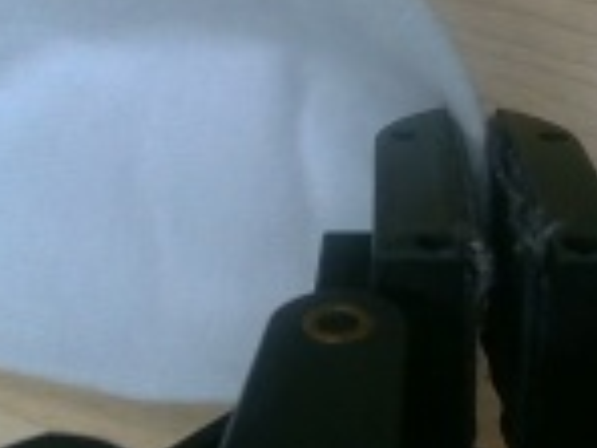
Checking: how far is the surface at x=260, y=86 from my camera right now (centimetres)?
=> The camera is 11.5 cm from the surface at x=260, y=86.
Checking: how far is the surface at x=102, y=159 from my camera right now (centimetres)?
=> The camera is 11.9 cm from the surface at x=102, y=159.
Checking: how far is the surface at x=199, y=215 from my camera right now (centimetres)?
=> The camera is 11.4 cm from the surface at x=199, y=215.
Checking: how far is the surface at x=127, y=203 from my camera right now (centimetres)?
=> The camera is 11.7 cm from the surface at x=127, y=203.
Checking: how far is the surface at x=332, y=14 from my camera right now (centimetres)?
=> The camera is 11.2 cm from the surface at x=332, y=14.
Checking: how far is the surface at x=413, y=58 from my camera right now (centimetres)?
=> The camera is 10.8 cm from the surface at x=413, y=58.
